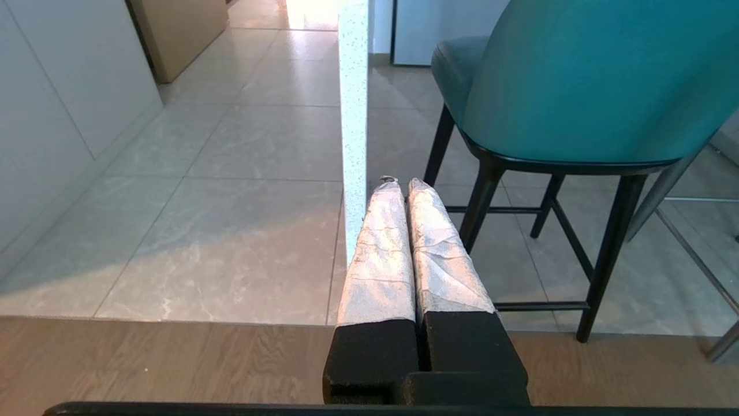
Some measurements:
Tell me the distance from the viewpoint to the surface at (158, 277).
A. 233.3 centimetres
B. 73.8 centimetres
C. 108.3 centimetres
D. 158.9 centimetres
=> C.
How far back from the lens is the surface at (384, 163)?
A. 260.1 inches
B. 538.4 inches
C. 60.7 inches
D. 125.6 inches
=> C.
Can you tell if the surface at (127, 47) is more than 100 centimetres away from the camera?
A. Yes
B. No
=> A.
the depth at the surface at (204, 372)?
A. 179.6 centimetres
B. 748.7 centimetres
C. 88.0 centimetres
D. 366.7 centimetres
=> C.
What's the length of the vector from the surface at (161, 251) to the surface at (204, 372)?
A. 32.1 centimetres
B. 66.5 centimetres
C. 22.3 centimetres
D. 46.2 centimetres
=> D.
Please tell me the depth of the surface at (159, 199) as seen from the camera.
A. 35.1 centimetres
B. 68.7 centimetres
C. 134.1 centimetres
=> C.
